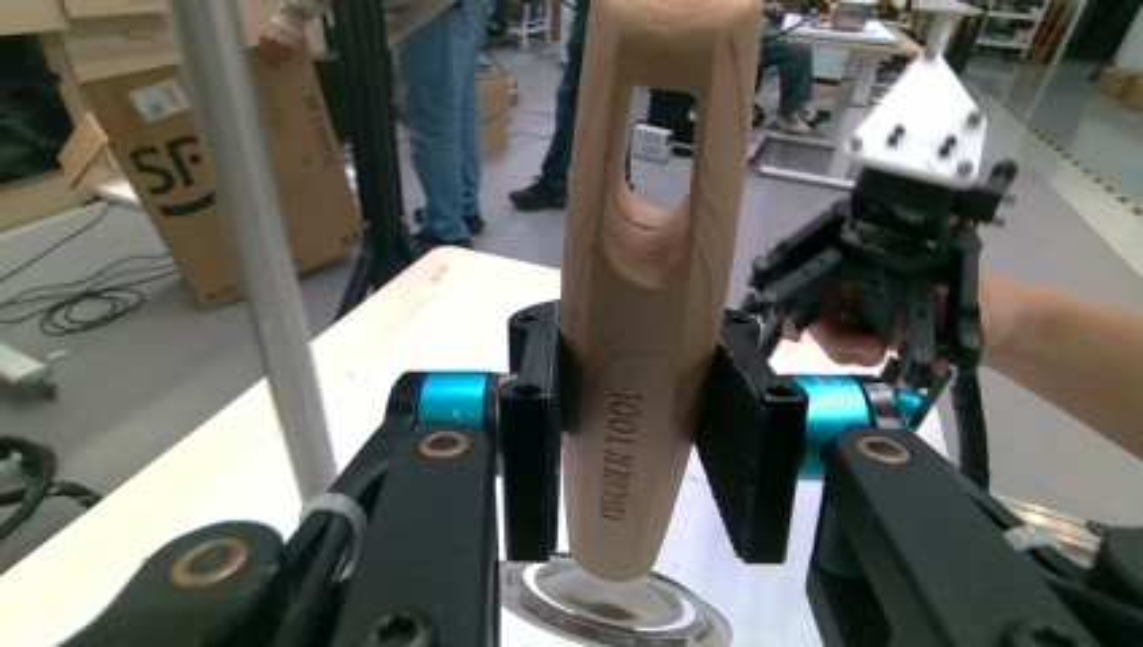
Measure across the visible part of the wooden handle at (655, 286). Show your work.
Real size ≈ 2.4 cm
Edges: (563, 275), (723, 295)
Apparent size = √((723 − 563)² + (295 − 275)²) = 161 px
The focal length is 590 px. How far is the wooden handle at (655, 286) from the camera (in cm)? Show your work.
Distance = focal length × real size / apparent size = 590 × 2.4 / 161 = 8.8 cm
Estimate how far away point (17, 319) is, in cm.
160.4
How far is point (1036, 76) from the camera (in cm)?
492.1
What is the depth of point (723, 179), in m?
0.076
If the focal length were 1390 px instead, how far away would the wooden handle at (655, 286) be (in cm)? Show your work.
Distance = focal length × real size / apparent size = 1390 × 2.4 / 161 = 20.7 cm
